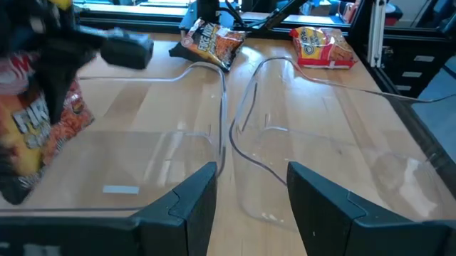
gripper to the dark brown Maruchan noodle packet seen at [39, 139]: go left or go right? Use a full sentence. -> For alignment with the dark brown Maruchan noodle packet seen at [39, 139], the direction of travel is left.
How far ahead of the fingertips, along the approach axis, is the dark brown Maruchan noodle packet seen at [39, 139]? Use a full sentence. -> The forward distance from the fingertips along the tool axis to the dark brown Maruchan noodle packet seen at [39, 139] is 9.1 cm.
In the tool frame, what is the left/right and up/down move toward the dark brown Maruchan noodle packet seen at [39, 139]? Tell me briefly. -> The gripper should go 18.0 cm left and 2.1 cm down.
